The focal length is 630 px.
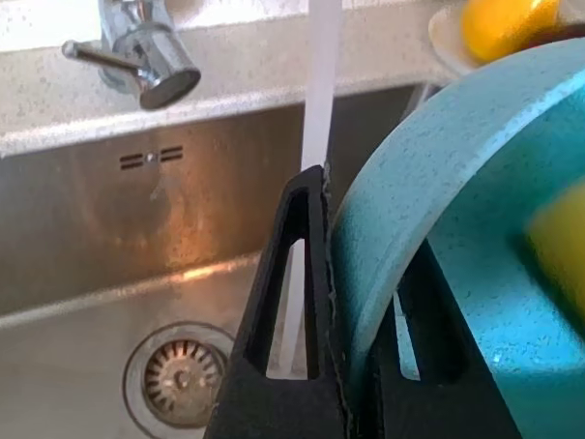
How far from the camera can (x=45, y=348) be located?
1.808ft

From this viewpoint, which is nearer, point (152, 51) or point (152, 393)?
point (152, 51)

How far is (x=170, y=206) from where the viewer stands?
0.529m

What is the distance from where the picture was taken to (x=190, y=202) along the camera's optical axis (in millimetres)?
535

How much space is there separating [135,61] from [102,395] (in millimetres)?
299

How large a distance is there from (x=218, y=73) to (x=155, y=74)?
10.6 cm

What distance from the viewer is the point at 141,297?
591 millimetres

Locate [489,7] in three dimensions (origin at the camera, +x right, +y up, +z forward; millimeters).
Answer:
(163, 176, 523)

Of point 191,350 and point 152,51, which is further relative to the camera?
point 191,350

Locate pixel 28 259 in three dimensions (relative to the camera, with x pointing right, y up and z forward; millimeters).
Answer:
(-219, -33, 511)

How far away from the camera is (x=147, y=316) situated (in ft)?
1.911

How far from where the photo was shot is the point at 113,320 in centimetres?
57.5

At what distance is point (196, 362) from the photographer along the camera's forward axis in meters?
0.565

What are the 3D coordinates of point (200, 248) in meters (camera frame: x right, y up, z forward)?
(-0.088, -0.028, 0.590)

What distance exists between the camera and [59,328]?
56.2cm

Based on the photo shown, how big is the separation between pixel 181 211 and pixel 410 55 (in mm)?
240

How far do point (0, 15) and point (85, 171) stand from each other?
0.418 ft

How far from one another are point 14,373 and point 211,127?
0.911 ft

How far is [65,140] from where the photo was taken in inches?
17.10

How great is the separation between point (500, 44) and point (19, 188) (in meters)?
0.398
